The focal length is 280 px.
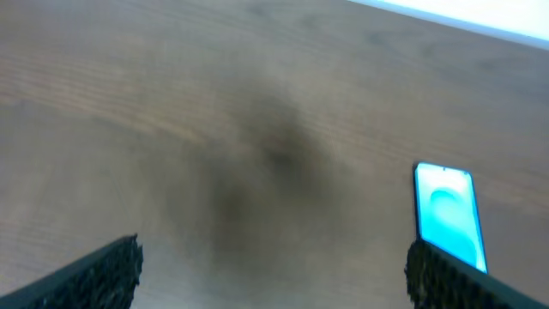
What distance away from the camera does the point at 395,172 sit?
350 mm

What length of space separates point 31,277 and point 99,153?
12.8 cm

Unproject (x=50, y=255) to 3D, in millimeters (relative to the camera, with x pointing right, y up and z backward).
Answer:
(-211, -93, -257)

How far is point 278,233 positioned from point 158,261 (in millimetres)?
121

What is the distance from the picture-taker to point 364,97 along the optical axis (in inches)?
15.63

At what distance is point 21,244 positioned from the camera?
25.7 centimetres

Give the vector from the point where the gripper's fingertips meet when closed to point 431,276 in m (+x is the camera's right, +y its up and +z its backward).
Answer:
(0.047, -0.003, 0.013)

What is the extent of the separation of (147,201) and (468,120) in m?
0.45

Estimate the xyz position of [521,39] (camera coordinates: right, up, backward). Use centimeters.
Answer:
(45.9, 21.8, -51.9)

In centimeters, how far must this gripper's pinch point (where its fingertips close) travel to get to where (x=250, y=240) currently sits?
20.3

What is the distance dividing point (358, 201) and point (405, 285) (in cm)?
10.0

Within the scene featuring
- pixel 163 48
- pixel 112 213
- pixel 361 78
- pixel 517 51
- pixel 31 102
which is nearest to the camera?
pixel 112 213

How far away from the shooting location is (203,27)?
41.2cm

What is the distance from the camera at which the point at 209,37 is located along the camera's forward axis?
405 mm

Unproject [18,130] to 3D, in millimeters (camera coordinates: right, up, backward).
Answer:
(-285, 27, -304)

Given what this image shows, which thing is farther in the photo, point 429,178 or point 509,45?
point 509,45

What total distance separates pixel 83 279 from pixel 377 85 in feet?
1.37

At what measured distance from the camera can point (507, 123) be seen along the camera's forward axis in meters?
0.42

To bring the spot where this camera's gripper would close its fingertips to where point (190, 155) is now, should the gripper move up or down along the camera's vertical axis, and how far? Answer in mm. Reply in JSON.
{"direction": "up", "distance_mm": 33}

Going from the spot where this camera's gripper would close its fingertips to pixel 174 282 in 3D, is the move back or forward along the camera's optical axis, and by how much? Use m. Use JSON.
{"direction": "forward", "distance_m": 0.167}

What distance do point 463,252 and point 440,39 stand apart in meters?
0.36

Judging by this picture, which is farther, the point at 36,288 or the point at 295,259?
the point at 295,259

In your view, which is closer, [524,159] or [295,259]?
[295,259]

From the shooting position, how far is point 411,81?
0.42m

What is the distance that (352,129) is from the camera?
37.0 centimetres

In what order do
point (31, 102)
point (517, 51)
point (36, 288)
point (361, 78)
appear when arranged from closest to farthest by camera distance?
1. point (36, 288)
2. point (31, 102)
3. point (361, 78)
4. point (517, 51)

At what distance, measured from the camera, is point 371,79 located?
41.5cm
